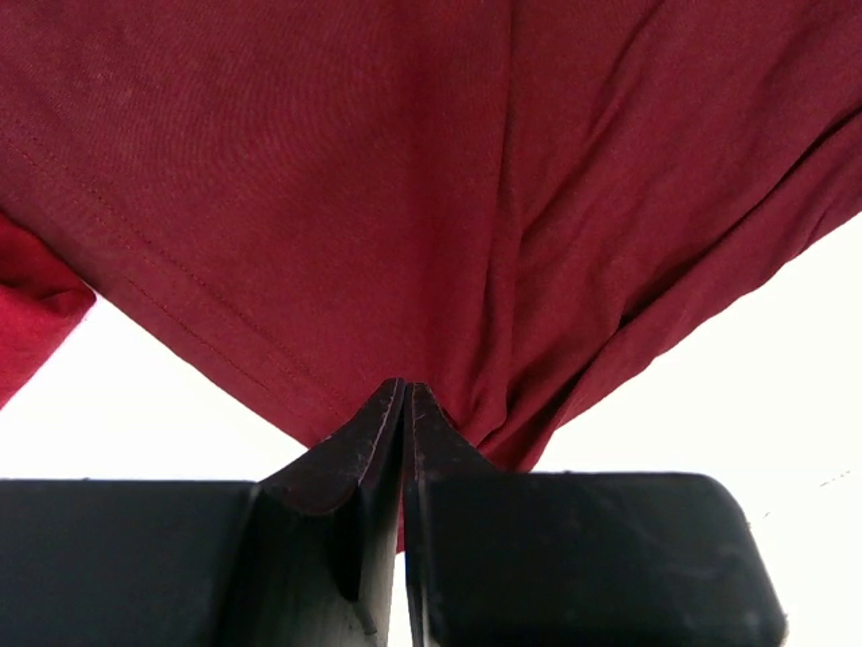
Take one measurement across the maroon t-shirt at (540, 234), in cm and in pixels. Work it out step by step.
Actual size ≈ 29.8 cm
Endpoints: (37, 234), (822, 234)
Size in pixels = 822 - 37 = 785 px
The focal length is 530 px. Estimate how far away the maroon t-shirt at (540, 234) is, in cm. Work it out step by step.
Depth = focal length · actual size / size in pixels = 530 · 29.8 / 785 = 20.1 cm
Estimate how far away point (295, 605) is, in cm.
4.3
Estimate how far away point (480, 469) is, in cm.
8.2
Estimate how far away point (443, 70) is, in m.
0.174
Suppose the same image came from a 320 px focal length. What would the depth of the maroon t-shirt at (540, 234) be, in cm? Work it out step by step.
Depth = focal length · actual size / size in pixels = 320 · 29.8 / 785 = 12.1 cm
